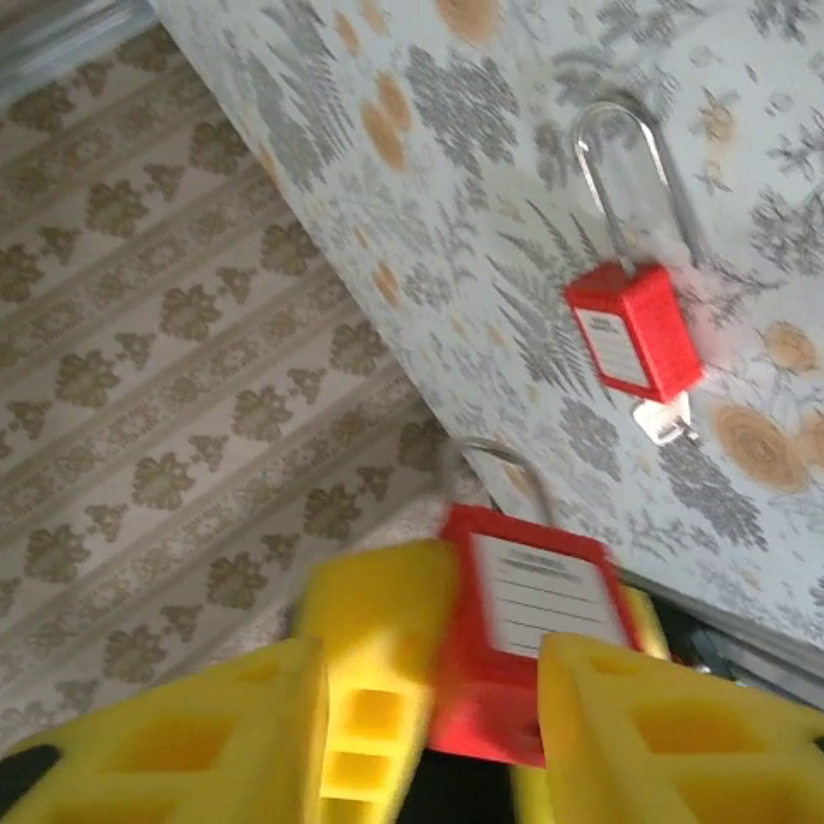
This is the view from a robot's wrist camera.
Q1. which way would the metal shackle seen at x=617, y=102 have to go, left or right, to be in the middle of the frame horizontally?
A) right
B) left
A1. B)

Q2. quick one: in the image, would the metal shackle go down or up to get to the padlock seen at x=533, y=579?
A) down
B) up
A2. A)

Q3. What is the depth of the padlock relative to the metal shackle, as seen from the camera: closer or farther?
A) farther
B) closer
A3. B)

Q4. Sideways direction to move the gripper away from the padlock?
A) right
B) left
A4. B)

